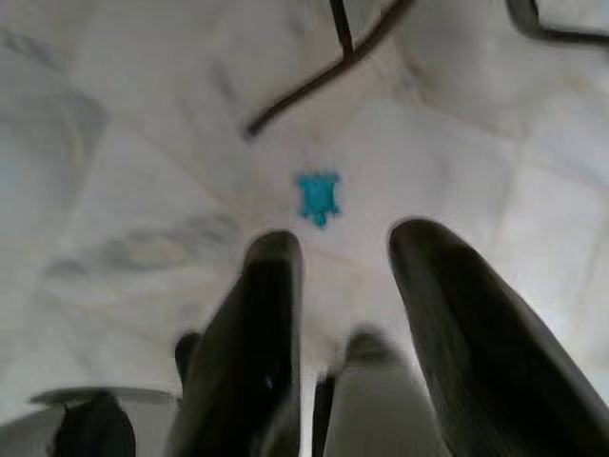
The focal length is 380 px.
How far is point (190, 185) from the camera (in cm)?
67.2
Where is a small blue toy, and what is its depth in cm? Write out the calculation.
Pixel: (318, 186)
Edges: (318, 173), (323, 229)
Size in the image = √((323 − 318)² + (229 − 173)²) = 56 px
True size ≈ 9.3 cm
Distance from the camera = focal length × true size / size in the image = 380 × 9.3 / 56 = 63.1 cm
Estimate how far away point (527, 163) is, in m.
0.614
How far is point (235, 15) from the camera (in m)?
0.771
